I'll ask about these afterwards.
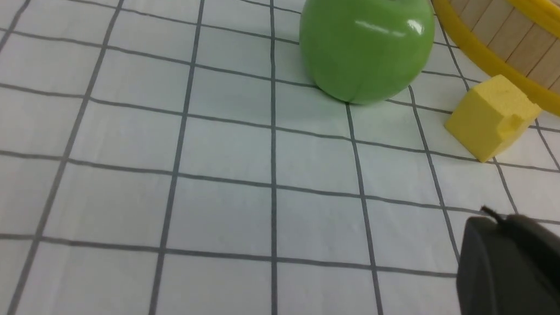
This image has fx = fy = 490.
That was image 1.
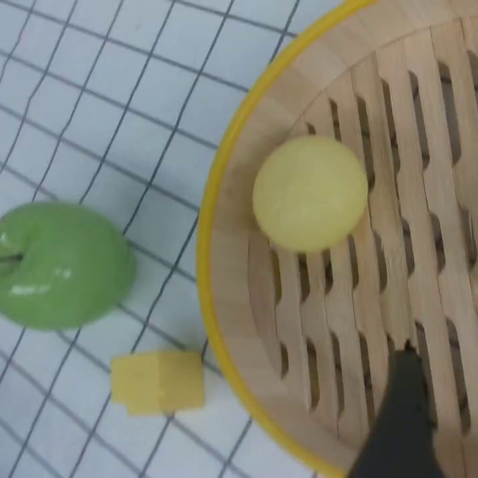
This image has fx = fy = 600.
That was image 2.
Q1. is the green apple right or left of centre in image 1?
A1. Right.

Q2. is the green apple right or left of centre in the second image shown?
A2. Left.

